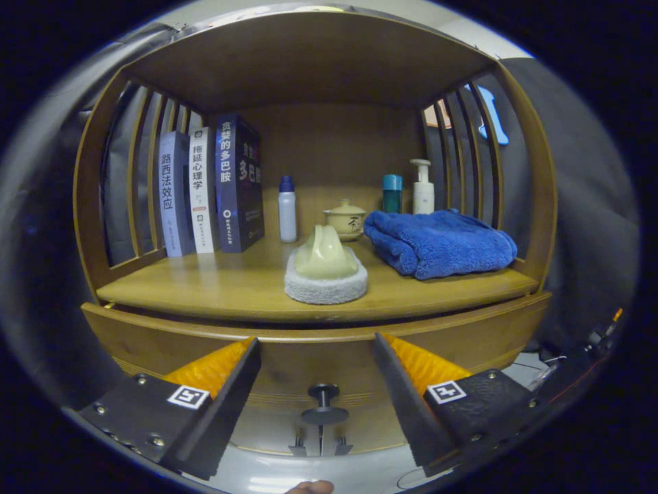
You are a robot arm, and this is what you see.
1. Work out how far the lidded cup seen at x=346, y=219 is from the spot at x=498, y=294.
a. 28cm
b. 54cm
a.
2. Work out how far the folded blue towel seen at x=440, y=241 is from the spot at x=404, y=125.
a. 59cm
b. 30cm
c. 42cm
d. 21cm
c.
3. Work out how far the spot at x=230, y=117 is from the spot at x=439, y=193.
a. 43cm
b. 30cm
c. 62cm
a.
